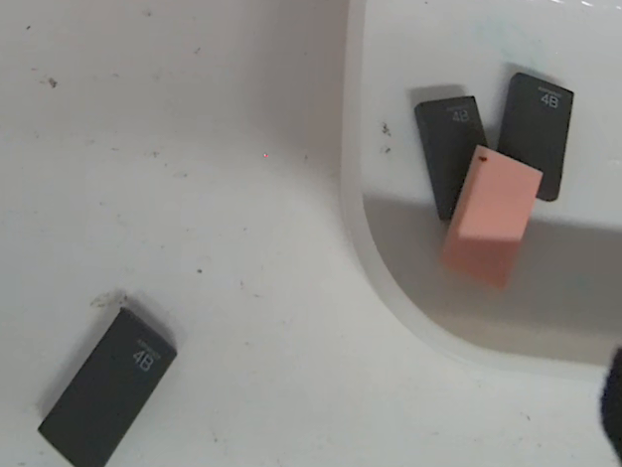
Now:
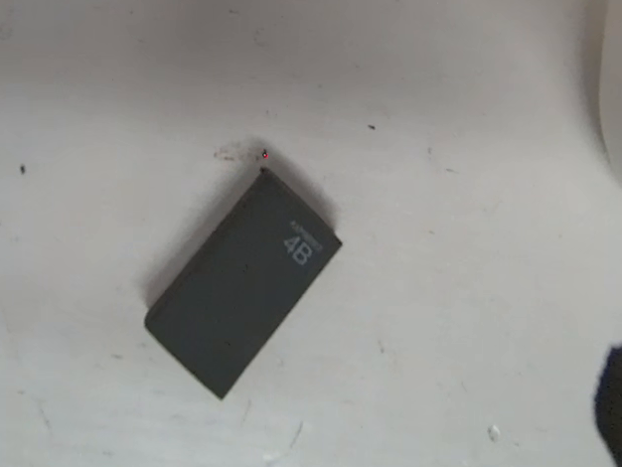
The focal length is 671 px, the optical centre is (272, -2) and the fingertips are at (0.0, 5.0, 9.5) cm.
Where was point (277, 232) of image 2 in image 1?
[128, 349]
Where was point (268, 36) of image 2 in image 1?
[126, 217]
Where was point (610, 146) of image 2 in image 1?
[358, 261]
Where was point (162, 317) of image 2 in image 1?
[50, 424]
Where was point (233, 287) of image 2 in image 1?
[96, 393]
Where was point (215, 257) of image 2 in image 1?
[85, 374]
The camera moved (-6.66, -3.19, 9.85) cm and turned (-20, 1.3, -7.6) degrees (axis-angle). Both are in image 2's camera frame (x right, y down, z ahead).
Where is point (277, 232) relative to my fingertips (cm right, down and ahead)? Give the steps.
Match in image 1: (128, 349)
Lens distortion: small
Without the rotation = (128, 349) rotated by (20, -1.3, 7.6) degrees = (101, 69)
Parallax in x = 101 - 277 = -176 px
Pixels from centre = 101 - 272 = -171 px
Depth = (focal length * move right - pixels from centre * move ahead) / parallax = (671 * (-6.66) - (-171) * 9.85) / (-176) = (-4468.86 - (-1684.35)) / (-176) = -2784.51 / (-176) = 15.8 cm
Right of the camera ~ 0.1 cm
Down from the camera ~ 5.2 cm
From the fingertips = (right, down, depth) - fingertips = (0.1, 5.2, 15.8) - (0.0, 5.0, 9.5) = (0.1, 0.2, 6.3) cm
Between the fingers? no
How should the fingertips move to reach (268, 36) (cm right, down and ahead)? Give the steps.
Match in image 1: (126, 217)
Lens distortion: small
Without the rotation = (126, 217) rotated by (20, -1.3, 7.6) degrees = (105, -45)
Parallax in x = 105 - 268 = -163 px
Pixels from centre = 105 - 272 = -167 px
Depth = (focal length * move right - pixels from centre * move ahead) / parallax = (671 * (-6.66) - (-167) * 9.85) / (-163) = (-4468.86 - (-1644.95)) / (-163) = -2823.91 / (-163) = 17.3 cm
Right of the camera = (x - centre x) * depth / focal length = (268 - 272) * 17.3 / 671 = -0.1 cm
Down from the camera = (y - centre y) * depth / focal length = (36 - (-2)) * 17.3 / 671 = 1.0 cm
From the fingertips = (right, down, depth) - fingertips = (-0.1, 1.0, 17.3) - (0.0, 5.0, 9.5) = (-0.1, -4.0, 7.8) cm
Between the fingers? no
